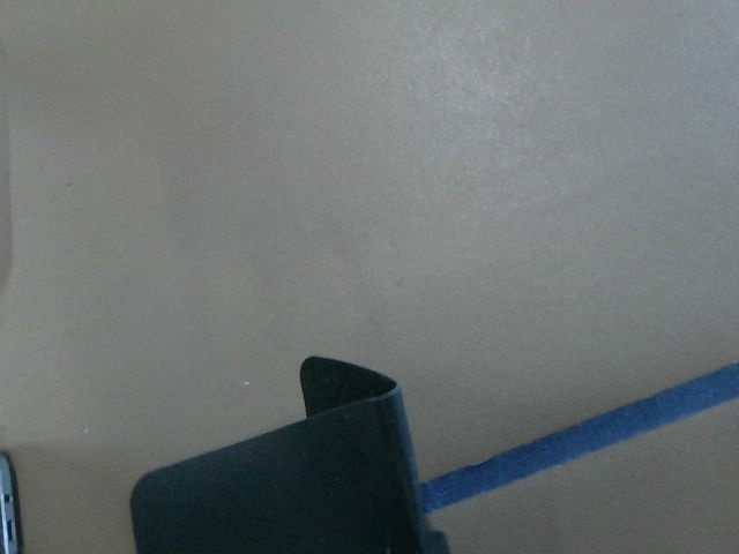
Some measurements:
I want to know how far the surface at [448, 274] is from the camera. 202 millimetres
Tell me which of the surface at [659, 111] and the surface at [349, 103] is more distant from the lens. The surface at [349, 103]
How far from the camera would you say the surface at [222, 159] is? 238 millimetres
